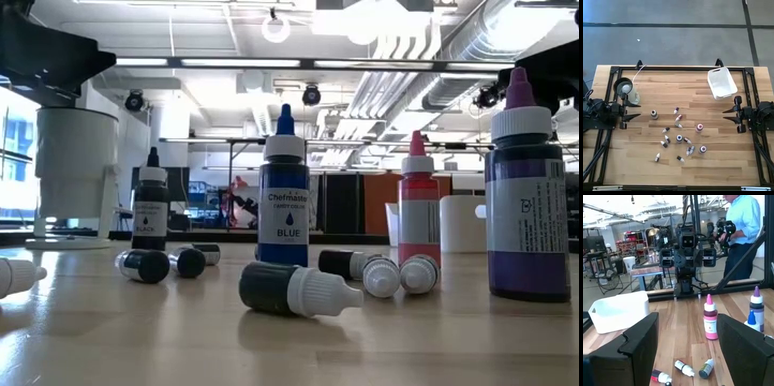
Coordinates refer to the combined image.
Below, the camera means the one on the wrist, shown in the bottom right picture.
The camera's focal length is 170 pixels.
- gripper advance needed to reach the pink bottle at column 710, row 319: 11.4 in
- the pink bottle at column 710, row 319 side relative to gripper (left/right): Right
